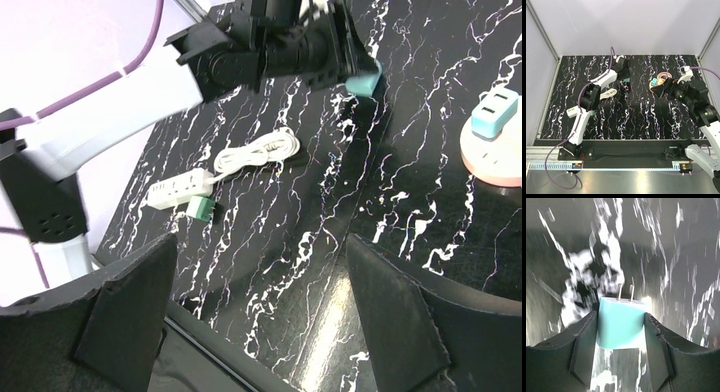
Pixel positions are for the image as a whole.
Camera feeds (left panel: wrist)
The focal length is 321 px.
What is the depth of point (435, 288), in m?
0.082
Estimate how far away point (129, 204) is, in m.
0.772
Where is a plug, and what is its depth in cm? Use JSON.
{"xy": [365, 81], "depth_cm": 48.0}
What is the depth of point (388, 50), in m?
0.511
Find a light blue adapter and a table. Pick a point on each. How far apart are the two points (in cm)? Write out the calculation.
Light blue adapter: pixel (495, 114), depth ≈ 32.6 cm
Table: pixel (261, 318), depth ≈ 48.0 cm
Gap in the image plane ≈ 36.0 cm
Depth gap = 48.0 - 32.6 = 15.4 cm
Straight-line distance = √(gap in the image plane² + depth gap²) = √(36.0² + 15.4²) = 39.2 cm
